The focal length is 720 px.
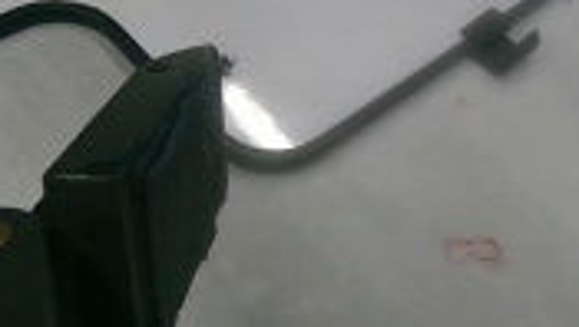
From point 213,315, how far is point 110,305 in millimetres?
88

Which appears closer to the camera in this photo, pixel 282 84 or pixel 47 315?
pixel 47 315

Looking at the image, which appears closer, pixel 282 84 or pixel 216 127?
pixel 216 127

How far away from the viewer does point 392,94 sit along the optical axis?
0.632ft

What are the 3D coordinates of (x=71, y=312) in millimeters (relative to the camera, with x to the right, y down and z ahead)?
(-20, 13, 71)

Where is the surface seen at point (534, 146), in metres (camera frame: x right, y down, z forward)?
(0.067, -0.004, 0.191)

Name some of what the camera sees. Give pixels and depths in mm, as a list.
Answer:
- small black clip [501,34]: 208 mm

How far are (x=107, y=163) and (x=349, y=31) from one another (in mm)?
142

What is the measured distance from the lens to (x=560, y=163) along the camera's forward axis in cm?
18.8

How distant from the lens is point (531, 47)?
207mm

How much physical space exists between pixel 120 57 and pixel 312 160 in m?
0.059

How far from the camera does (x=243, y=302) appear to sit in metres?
0.163

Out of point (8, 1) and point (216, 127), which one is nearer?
point (216, 127)

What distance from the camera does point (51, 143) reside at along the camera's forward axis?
0.181 m

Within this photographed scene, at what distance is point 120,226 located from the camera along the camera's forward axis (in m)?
0.072

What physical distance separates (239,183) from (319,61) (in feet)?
0.139

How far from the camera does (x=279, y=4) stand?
208mm

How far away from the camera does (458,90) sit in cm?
20.0
